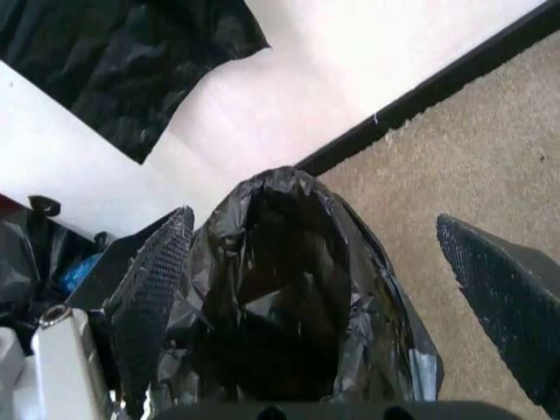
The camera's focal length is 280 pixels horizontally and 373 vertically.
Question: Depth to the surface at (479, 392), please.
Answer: ~36.1 centimetres

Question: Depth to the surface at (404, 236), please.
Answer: ~49.5 centimetres

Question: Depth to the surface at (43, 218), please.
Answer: ~71.2 centimetres

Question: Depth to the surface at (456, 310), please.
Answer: ~41.1 centimetres

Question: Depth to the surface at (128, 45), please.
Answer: ~41.3 centimetres

